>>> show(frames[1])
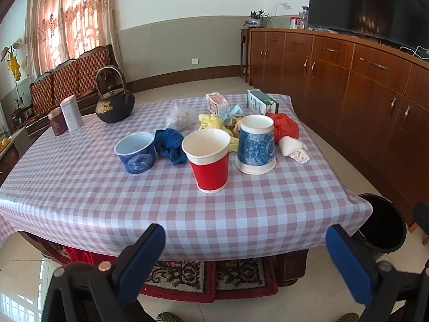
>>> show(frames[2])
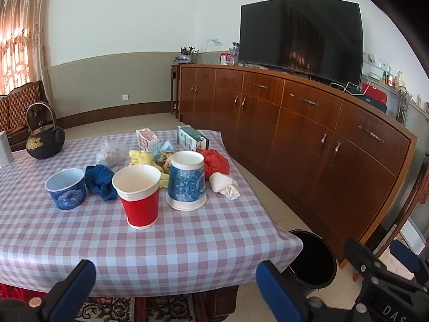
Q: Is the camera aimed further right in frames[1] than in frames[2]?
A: No
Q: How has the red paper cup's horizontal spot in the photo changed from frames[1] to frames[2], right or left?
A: Left
